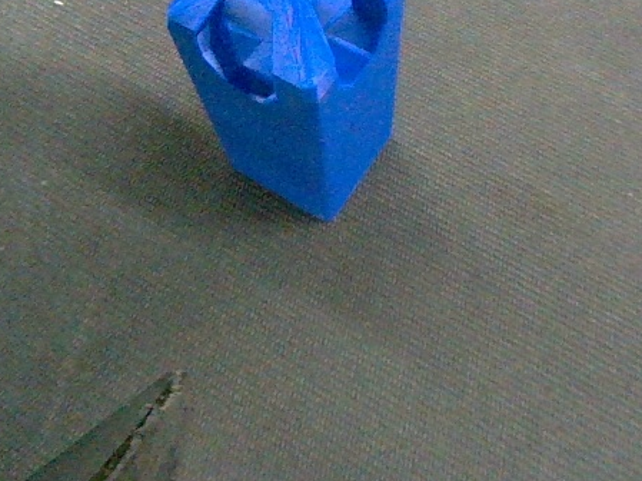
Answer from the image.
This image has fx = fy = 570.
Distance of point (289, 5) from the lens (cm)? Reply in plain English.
From the viewpoint of this photo, point (289, 5) is 14.0 centimeters away.
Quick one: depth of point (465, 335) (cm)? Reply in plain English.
The distance from the camera to point (465, 335) is 19.9 centimeters.
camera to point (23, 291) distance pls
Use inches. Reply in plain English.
The camera sees point (23, 291) at a depth of 8.6 inches.
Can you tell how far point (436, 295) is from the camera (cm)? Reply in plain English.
Point (436, 295) appears at a camera distance of 20.5 centimeters.
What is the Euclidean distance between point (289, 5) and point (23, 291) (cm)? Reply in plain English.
Measured in 3D, the distance from point (289, 5) to point (23, 291) is 14.6 centimeters.
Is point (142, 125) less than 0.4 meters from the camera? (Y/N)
Y
